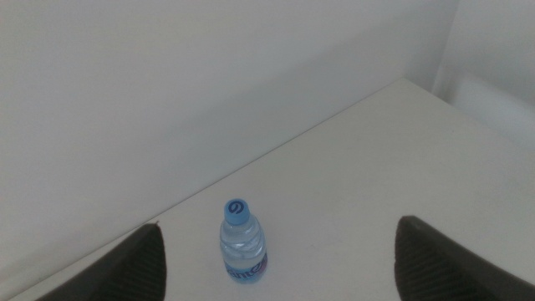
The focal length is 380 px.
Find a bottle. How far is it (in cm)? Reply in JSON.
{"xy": [242, 241], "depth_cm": 50.0}
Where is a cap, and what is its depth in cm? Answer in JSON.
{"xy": [236, 208], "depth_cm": 48.9}
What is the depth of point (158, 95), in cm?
53.6
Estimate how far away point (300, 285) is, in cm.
60.1
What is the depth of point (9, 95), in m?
0.418
